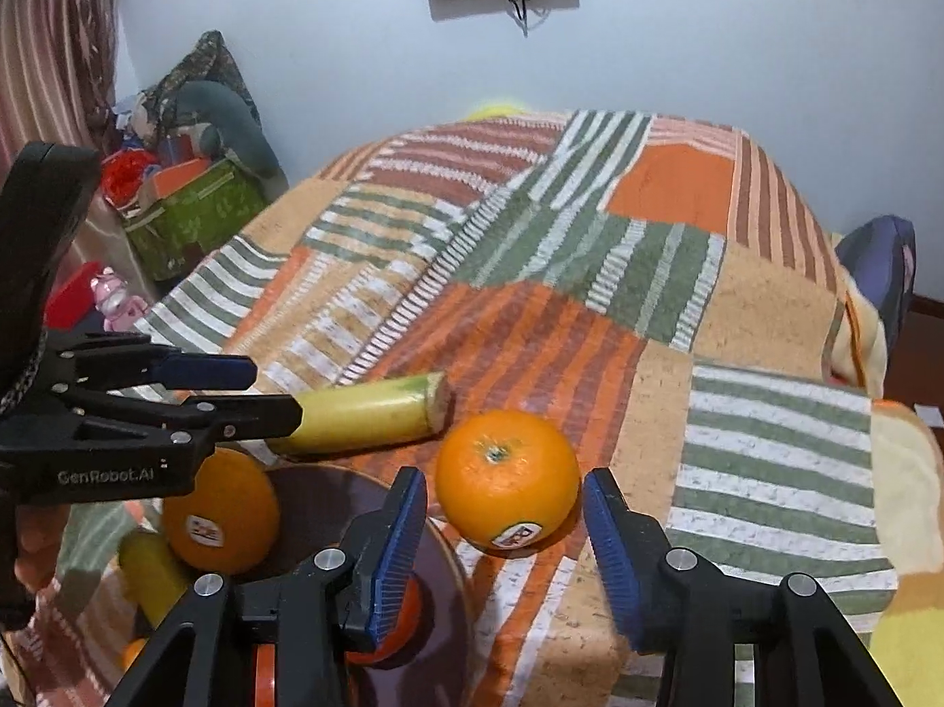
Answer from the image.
which direction in depth does the green box at (194,221) travel to get to the orange at (508,478): farther from the camera or closer to it?
closer
Which way must the orange at (508,478) move to reach the green box at (194,221), left or right?
left
Can you confirm whether the orange at (508,478) is wider than 3 centimetres? Write 1 for yes and 0 for no.
1
